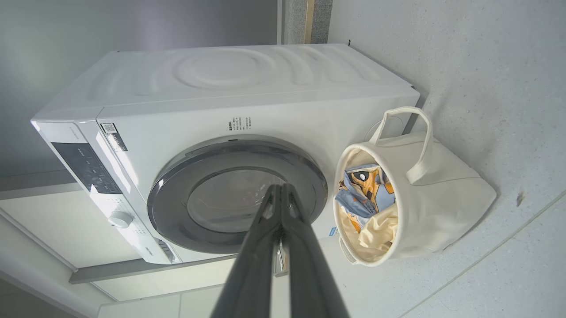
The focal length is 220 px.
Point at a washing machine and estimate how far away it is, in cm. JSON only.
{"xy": [181, 127], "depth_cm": 44.0}
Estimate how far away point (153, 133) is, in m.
0.43
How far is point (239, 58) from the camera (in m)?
0.68
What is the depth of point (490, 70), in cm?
41.0
